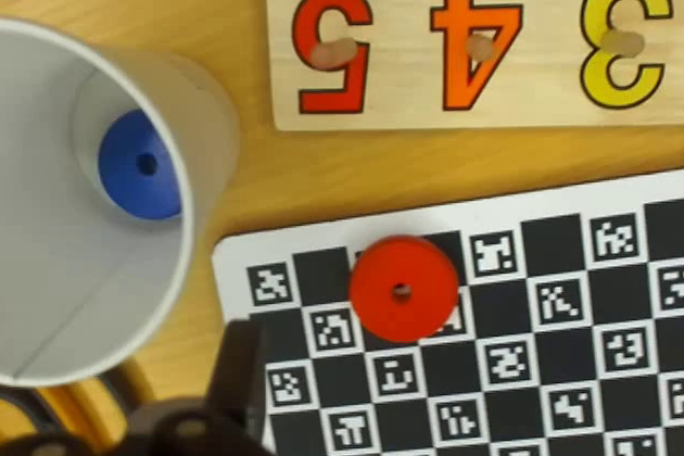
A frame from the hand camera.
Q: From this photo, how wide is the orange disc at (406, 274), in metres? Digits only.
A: 0.04
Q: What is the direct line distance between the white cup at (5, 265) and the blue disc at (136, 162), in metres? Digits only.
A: 0.07
